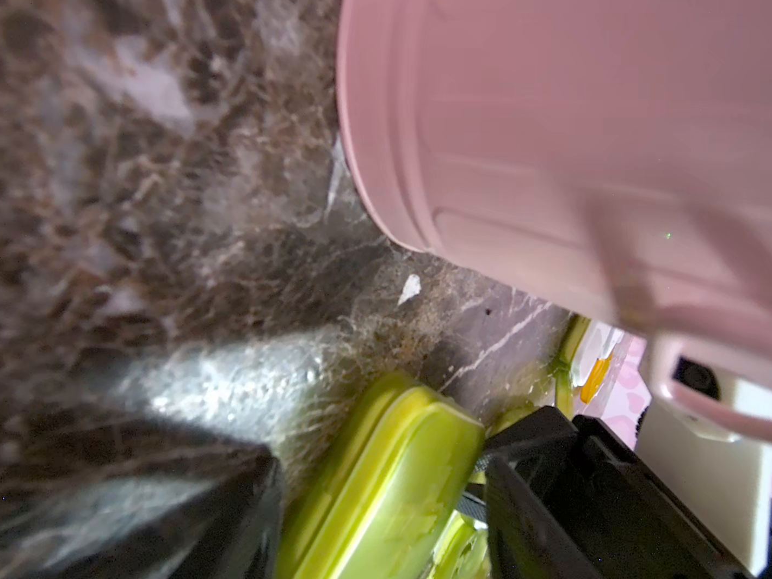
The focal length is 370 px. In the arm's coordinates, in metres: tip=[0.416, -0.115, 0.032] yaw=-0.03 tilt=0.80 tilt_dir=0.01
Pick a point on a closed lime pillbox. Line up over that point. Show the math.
Closed lime pillbox: at (382, 502)
Spot straight below the gripper: (359, 453)
Offset right in the image ≈ 0.000 m
Offset up in the image ≈ -0.014 m
Image right, in the arm's axes = (cos(yaw), sin(yaw)) = (cos(-0.03), sin(-0.03)) = (1.000, -0.030)
Image up, in the arm's axes = (-sin(yaw), cos(yaw)) = (0.030, 1.000)
Move = offset right * image right + offset up * image up = 0.000 * (1.000, -0.030) + (-0.014) * (0.030, 1.000) = (0.000, -0.014) m
Goal = tip + move = (0.416, -0.115) + (0.000, -0.014) = (0.416, -0.129) m
Distance to move = sqrt(0.000^2 + (-0.014)^2) = 0.014 m
Lined up to begin with (within 0.02 m)? 0.014 < 0.02, so yes
